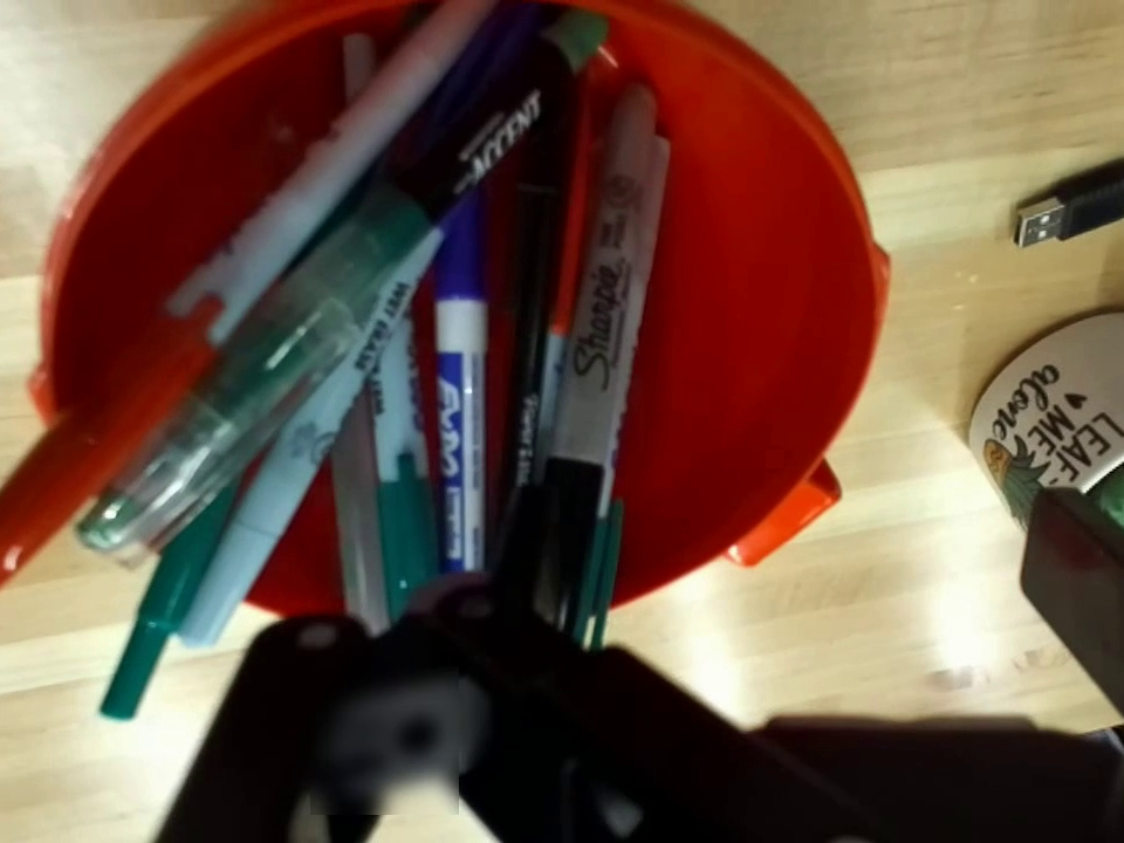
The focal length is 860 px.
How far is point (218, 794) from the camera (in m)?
0.081
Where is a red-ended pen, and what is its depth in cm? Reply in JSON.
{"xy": [90, 443], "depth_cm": 12.6}
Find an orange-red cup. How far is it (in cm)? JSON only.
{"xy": [772, 265], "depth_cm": 18.4}
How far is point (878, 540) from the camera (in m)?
0.348
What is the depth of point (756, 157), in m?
0.176
